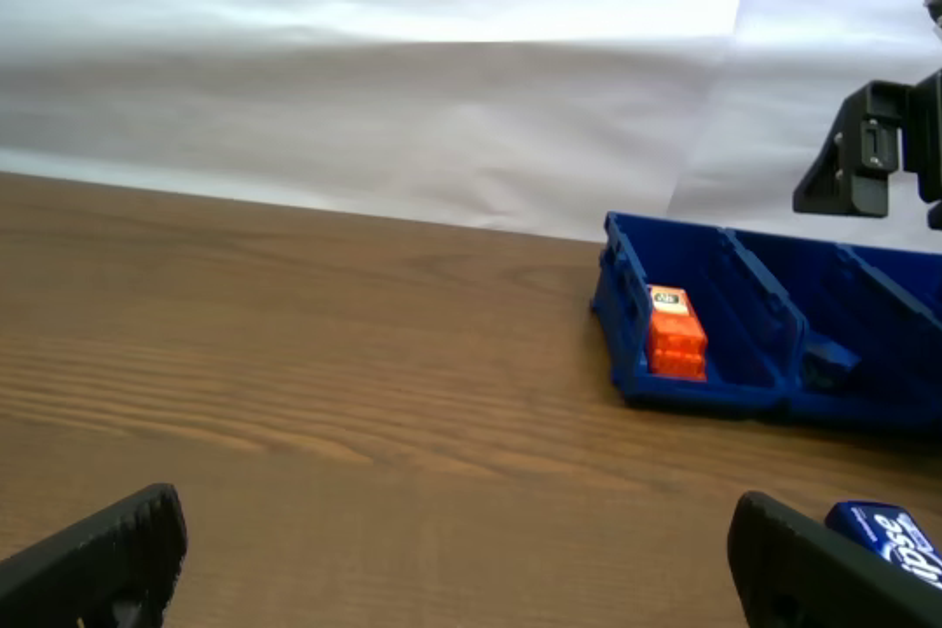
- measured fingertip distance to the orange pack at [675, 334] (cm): 33.9
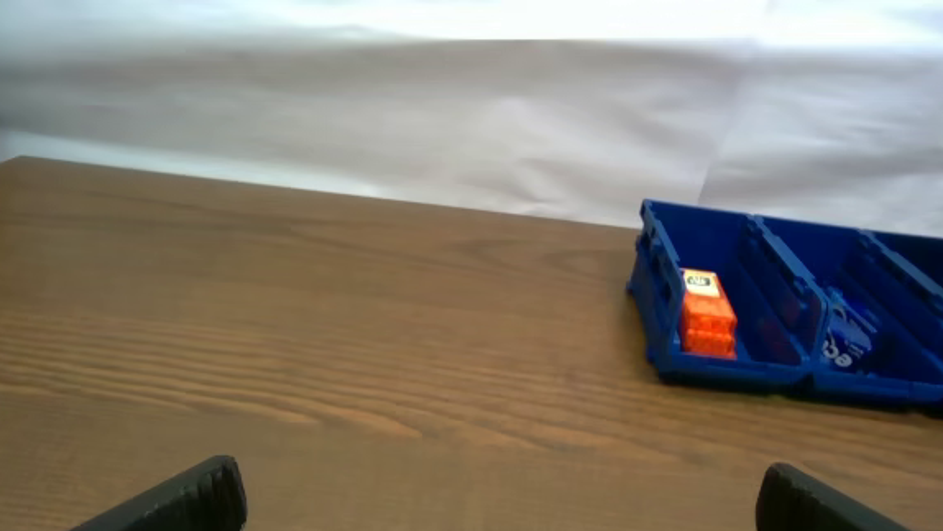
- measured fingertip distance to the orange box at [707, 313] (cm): 33.9
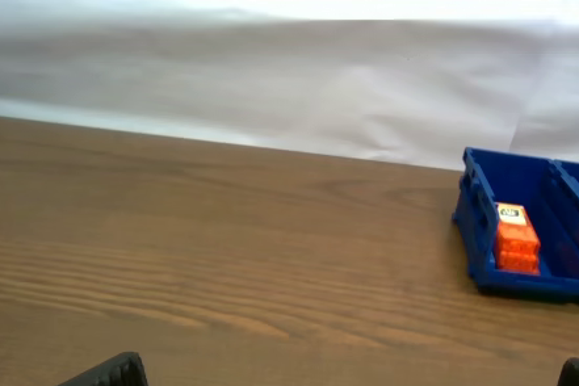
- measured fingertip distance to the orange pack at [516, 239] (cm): 33.9
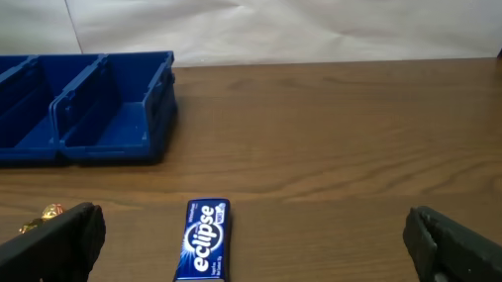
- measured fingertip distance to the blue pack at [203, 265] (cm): 17.5
